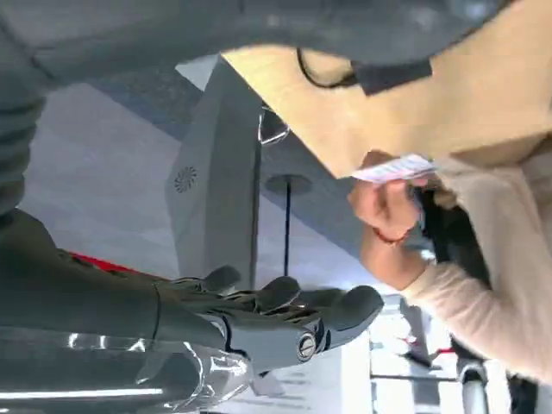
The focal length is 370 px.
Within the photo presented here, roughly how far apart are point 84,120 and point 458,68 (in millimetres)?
1805

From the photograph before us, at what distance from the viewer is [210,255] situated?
1.053 metres

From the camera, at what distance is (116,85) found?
5.097 ft

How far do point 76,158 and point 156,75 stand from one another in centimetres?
95.9

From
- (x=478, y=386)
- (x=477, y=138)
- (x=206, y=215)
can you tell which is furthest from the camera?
(x=478, y=386)

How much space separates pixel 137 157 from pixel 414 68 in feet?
6.473

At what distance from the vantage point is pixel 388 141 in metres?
0.515

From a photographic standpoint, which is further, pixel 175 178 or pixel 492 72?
pixel 175 178

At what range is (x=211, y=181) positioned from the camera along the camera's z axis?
1138 mm

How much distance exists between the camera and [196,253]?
1042 mm

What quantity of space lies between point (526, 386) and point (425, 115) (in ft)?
4.824

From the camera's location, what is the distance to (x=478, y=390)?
4.891 ft

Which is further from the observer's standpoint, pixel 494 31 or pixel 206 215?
pixel 206 215

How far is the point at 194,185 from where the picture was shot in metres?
1.145

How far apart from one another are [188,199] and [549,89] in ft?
3.049

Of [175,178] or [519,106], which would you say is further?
[175,178]

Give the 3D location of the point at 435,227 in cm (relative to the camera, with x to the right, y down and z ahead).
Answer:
(43.3, 5.5, 101.6)

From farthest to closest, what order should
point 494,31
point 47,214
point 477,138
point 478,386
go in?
1. point 47,214
2. point 478,386
3. point 477,138
4. point 494,31

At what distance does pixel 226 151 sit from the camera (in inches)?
48.21

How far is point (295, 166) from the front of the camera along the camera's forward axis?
219.0cm

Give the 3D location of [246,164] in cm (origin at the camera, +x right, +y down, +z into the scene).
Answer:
(-10.6, -15.1, 132.2)

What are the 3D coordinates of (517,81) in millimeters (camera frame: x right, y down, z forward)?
(263, -137, 409)

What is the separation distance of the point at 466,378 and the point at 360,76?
157.5 centimetres
